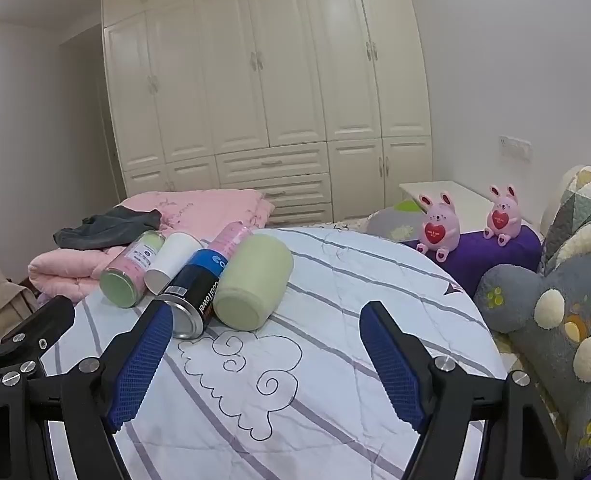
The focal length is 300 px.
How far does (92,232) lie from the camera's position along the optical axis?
103.4 cm

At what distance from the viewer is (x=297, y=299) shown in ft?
1.201

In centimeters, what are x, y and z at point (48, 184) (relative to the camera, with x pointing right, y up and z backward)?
(-249.5, 54.6, -221.5)

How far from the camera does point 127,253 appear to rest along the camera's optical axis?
1.270ft

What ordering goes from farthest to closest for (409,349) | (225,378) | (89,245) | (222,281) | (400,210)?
(400,210), (89,245), (222,281), (225,378), (409,349)

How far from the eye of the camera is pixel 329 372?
0.821ft

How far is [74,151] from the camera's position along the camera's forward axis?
100.75 inches

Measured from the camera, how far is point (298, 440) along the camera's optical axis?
0.187m

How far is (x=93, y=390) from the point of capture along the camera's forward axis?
58 millimetres

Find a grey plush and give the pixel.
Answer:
(574, 332)

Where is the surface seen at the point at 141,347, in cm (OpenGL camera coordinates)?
(-4.8, -3.5, -8.1)

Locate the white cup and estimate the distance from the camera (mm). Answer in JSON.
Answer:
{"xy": [172, 262], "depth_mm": 386}

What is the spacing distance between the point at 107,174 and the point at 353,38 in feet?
10.602

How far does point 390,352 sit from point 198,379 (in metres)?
0.225

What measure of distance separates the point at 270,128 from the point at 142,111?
1.014m

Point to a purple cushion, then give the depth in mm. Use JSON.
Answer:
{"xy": [492, 254], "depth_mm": 684}

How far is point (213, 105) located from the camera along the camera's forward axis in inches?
74.75

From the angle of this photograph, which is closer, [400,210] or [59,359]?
[59,359]

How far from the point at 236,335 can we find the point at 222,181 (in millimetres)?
1945

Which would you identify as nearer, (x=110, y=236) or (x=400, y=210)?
(x=110, y=236)
